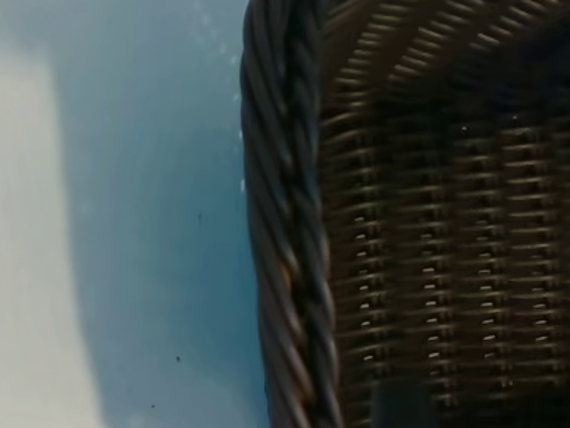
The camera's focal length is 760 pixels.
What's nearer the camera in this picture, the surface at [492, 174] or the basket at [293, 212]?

basket at [293, 212]

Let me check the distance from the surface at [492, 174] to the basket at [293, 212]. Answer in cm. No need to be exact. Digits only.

8

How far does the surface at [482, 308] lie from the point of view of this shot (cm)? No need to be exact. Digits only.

18

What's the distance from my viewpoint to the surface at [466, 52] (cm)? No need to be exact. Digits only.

16

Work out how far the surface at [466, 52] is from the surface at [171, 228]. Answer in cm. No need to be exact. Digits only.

8

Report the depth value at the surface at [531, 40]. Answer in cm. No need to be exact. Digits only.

16

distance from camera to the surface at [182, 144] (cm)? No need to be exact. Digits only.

17

